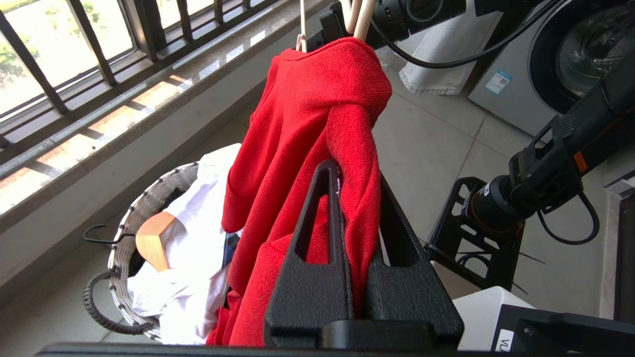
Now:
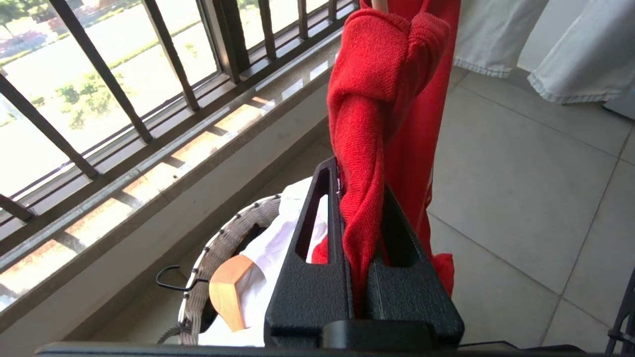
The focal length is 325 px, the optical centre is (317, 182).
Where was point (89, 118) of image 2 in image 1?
out of view
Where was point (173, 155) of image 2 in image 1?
[91, 128]
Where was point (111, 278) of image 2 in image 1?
[26, 247]
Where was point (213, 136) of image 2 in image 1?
[131, 110]
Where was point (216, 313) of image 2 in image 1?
[143, 260]
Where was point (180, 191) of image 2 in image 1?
[99, 161]
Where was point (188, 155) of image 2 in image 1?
[106, 128]
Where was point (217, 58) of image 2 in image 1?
[133, 35]
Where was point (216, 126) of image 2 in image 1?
[134, 101]
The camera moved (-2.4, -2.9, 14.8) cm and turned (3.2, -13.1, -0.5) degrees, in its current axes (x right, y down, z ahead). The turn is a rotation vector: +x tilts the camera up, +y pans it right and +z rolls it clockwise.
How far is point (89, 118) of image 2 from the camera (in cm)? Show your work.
In image 1: out of view, so can't triangulate
Depth ≈ 67.2 cm
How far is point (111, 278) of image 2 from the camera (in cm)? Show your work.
In image 1: (26, 247)
Lens distortion: small
Without the rotation = (26, 247) rotated by (-3.2, 13.1, 0.5) degrees = (136, 253)
Parallax in x = 136 − 111 = 25 px
Pixels from centre = 136 − 317 = -181 px
Depth = (focal length × move right − pixels from centre × move ahead) / parallax = (325 × (-2.4) − (-181) × 14.8) / 25 = (-780 − (-2678.8)) / 25 = 1898.8 / 25 = 76.0 cm
